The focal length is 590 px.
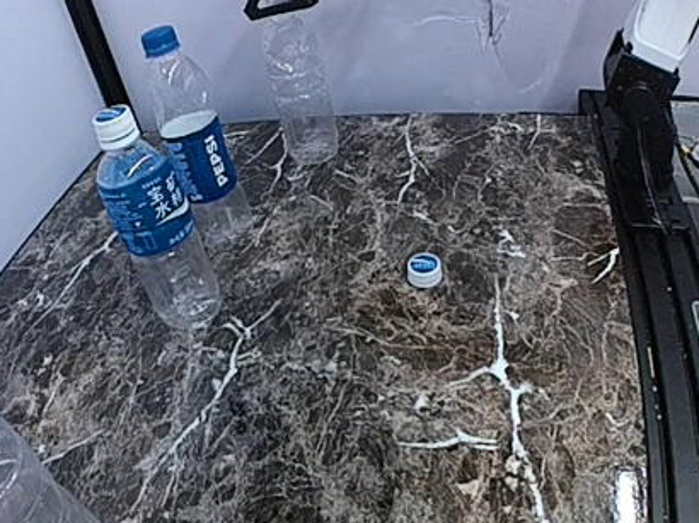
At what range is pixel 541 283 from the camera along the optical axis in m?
0.50

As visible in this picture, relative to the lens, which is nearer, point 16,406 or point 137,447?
point 137,447

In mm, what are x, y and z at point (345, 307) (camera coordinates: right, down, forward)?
(-4, 40, 510)

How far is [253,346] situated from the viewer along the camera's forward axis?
1.610 ft

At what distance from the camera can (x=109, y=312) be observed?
55.6 centimetres

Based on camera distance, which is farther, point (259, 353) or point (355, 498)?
point (259, 353)

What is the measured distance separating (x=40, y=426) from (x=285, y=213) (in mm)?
335

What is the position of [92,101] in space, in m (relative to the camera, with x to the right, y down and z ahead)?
(-0.411, -0.268, 0.867)

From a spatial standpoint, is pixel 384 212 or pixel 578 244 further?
pixel 384 212

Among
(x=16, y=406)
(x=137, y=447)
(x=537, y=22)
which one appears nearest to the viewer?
(x=137, y=447)

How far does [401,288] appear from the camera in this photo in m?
0.52

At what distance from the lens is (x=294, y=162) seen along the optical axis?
2.333ft

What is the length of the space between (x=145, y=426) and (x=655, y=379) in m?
0.41

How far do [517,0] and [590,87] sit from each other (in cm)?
16.2

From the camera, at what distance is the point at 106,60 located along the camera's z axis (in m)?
0.86

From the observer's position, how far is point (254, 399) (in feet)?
1.47

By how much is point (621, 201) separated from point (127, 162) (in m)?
0.46

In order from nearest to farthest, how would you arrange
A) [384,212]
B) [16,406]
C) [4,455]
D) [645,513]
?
[4,455]
[645,513]
[16,406]
[384,212]

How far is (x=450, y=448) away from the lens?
15.34 inches

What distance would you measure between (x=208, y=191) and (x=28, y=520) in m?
0.36

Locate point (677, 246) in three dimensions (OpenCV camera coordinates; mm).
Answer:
(315, -20, 504)

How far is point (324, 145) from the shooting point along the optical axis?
0.70 m

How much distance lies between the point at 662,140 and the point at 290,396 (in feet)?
1.43
